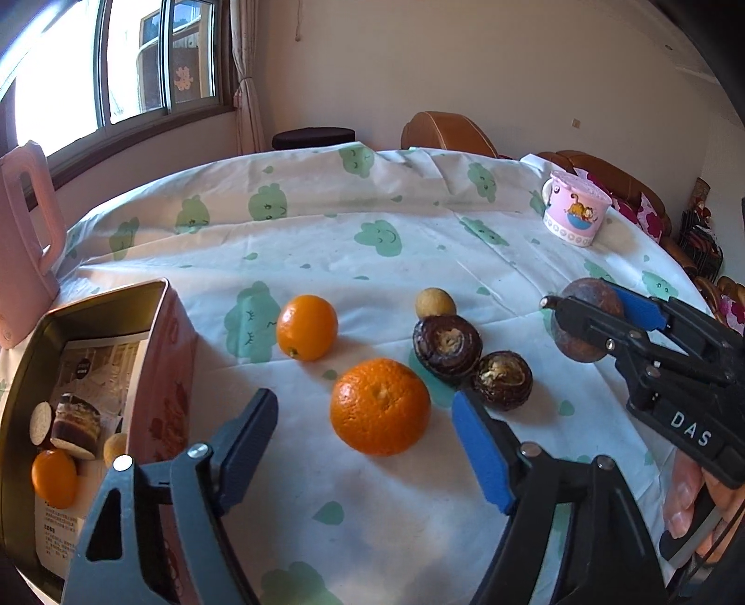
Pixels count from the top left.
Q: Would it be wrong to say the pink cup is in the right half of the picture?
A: no
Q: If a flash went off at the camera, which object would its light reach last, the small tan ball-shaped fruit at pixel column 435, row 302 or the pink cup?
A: the pink cup
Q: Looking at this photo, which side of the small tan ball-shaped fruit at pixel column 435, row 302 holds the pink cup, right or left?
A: right
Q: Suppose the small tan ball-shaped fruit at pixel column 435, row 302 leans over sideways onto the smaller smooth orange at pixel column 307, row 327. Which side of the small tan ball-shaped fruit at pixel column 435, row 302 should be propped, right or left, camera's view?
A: left
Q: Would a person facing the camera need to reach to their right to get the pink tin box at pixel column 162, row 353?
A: yes
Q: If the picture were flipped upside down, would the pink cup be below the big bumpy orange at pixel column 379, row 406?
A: yes
